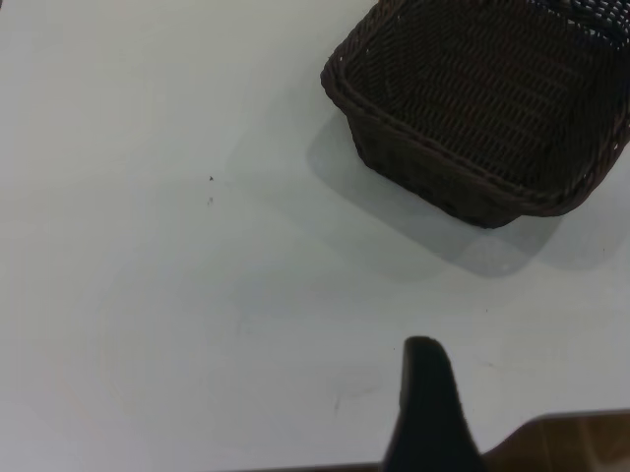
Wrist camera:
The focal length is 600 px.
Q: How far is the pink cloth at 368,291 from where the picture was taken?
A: No pink cloth in this image
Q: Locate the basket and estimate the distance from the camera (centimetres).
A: 432,177, 43.3 centimeters
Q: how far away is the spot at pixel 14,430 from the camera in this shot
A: 41.8 centimeters
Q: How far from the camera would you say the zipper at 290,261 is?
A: Zipper not visible
